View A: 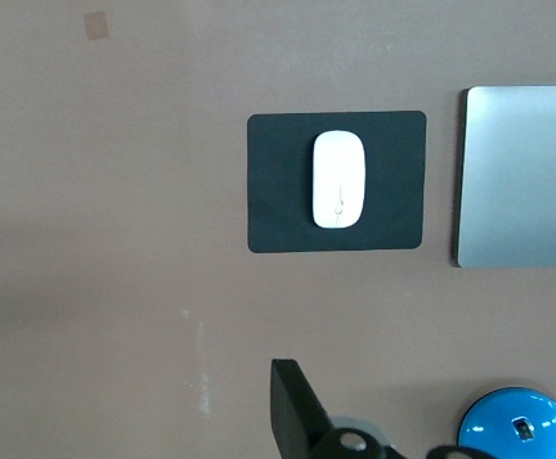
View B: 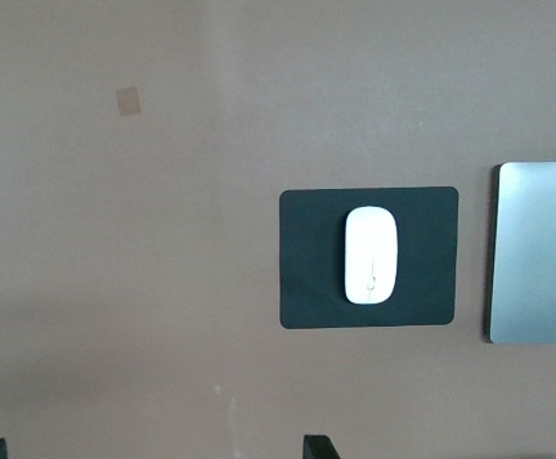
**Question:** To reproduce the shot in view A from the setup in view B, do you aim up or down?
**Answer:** Down

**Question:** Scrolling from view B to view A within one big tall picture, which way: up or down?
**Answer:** Down

